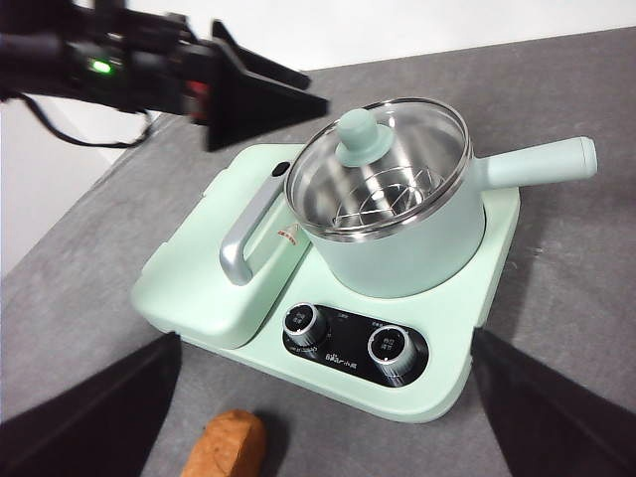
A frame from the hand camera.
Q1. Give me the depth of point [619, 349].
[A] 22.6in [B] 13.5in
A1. B

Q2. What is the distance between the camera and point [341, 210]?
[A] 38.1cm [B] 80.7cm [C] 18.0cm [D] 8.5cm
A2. A

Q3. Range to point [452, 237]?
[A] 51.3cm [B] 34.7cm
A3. B

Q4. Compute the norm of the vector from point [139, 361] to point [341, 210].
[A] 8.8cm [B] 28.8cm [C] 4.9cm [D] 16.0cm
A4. B

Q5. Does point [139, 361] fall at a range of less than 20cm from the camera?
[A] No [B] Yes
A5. B

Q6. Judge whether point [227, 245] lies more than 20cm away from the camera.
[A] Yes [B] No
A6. A

